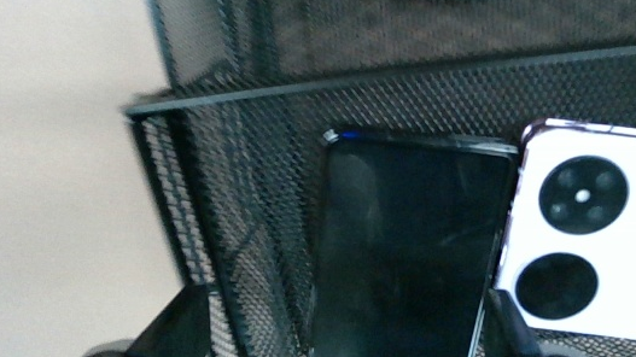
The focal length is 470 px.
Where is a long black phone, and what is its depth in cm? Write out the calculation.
Position in the image: (409, 230)
Opposite edges: (315, 272), (490, 282)
Apparent size = √((490 − 315)² + (282 − 272)²) = 175 px
Physical size ≈ 7.4 cm
Depth = focal length × physical size ÷ apparent size = 470 × 7.4 ÷ 175 = 19.9 cm
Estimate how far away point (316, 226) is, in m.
0.193
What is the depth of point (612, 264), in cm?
17.8
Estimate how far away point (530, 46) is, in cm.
29.0
